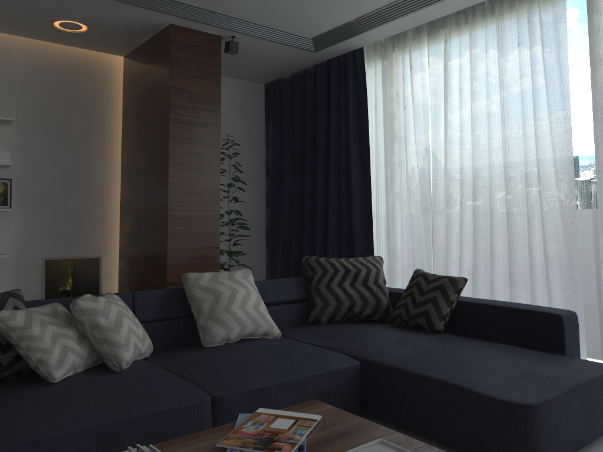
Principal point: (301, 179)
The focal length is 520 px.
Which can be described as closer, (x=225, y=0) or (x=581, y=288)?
(x=581, y=288)

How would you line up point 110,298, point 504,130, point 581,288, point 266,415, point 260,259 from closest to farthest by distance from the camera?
point 266,415, point 110,298, point 581,288, point 504,130, point 260,259

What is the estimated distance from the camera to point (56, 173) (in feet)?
15.0

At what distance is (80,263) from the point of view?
4649mm

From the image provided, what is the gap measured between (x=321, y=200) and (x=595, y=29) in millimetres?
2691

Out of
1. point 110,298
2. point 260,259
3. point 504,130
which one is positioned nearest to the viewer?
point 110,298

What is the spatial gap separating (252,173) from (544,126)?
10.3 ft

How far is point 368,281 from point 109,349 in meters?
1.76

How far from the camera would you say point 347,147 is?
4.87m

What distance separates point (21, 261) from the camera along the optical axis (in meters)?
4.37

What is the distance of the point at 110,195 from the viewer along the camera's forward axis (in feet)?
16.0

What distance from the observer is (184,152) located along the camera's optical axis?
13.4 ft

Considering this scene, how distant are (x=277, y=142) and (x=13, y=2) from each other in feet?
9.19

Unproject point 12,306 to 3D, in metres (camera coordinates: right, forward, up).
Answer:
(-1.30, 2.35, -0.57)

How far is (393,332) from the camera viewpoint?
2.99 meters

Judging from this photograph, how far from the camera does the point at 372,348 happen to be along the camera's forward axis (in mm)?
2694

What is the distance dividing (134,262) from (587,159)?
140 inches

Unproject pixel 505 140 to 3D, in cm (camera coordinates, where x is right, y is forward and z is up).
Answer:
(142, 362, 27)

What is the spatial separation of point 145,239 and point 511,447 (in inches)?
125

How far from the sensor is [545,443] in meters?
1.97

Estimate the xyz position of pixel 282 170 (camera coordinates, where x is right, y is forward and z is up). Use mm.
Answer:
(-208, 5647, 100)

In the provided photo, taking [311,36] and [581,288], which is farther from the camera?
[311,36]

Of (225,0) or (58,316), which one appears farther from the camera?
(225,0)
